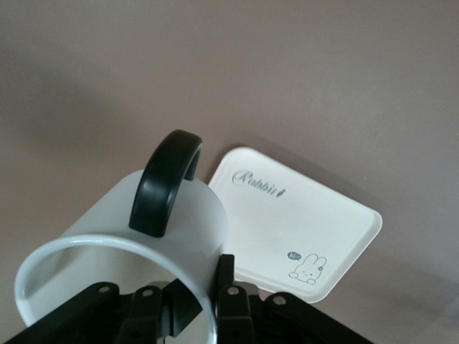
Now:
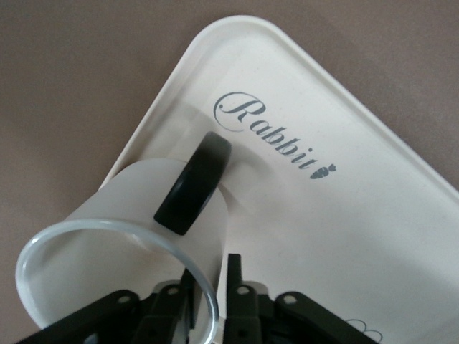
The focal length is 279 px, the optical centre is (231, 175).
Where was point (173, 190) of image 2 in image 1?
moved
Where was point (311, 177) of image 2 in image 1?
[276, 196]
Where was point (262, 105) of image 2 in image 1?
[251, 173]
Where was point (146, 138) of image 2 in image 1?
hidden
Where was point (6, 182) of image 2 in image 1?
hidden
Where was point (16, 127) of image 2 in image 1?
hidden
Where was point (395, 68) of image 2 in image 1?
[297, 150]
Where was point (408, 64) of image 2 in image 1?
[302, 148]
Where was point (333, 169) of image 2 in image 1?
[284, 191]
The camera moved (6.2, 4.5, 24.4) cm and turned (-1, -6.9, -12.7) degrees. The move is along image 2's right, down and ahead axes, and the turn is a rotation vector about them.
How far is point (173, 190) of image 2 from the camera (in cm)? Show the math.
Same point in image 1: it moved, so can't triangulate
Estimated depth ≈ 11.5 cm
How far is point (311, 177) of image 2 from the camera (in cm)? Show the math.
Same point in image 1: (276, 196)
Lens distortion: small
Without the rotation = (276, 196) rotated by (1, 6.9, 12.7) degrees = (306, 205)
Parallax in y = 205 − 177 = 28 px
Pixels from centre = 205 − 175 = 30 px
Depth = (focal length × move down − pixels from centre × move ahead) / parallax = (279 × 4.5 − 30 × 24.4) / 28 = (1255.5 − 732) / 28 = 523.5 / 28 = 18.7 cm
